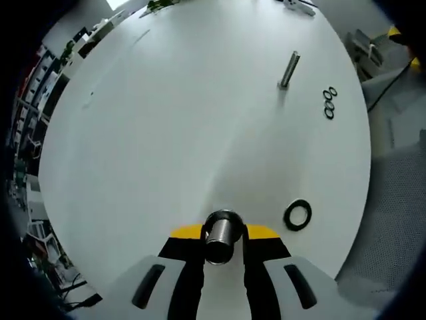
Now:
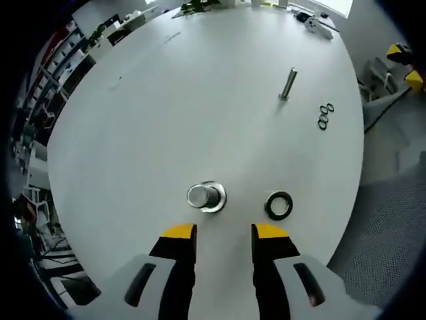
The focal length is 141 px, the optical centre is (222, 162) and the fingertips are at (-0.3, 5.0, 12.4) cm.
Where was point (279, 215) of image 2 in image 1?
[298, 225]
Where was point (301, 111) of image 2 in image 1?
[302, 99]
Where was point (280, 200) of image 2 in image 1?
[300, 209]
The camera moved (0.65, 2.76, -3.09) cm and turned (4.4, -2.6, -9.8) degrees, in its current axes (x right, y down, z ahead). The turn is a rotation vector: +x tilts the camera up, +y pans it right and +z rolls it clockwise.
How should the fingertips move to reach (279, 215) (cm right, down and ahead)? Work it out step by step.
Same point in image 1: (298, 225)
Lens distortion: too large to triangulate
Depth by eye ≈ 15.1 cm
Right of the camera ≈ 6.9 cm
Down from the camera ≈ 6.3 cm
From the fingertips = (right, down, depth) − fingertips = (6.9, 6.3, 15.1) − (-0.3, 5.0, 12.4) = (7.2, 1.3, 2.7) cm
Between the fingers? no
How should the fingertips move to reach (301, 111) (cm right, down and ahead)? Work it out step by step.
Same point in image 1: (302, 99)
Lens distortion: too large to triangulate
Depth by eye ≈ 18.7 cm
Right of the camera ≈ 12.4 cm
Down from the camera ≈ -8.0 cm
From the fingertips = (right, down, depth) − fingertips = (12.4, -8.0, 18.7) − (-0.3, 5.0, 12.4) = (12.7, -13.0, 6.3) cm
Between the fingers? no
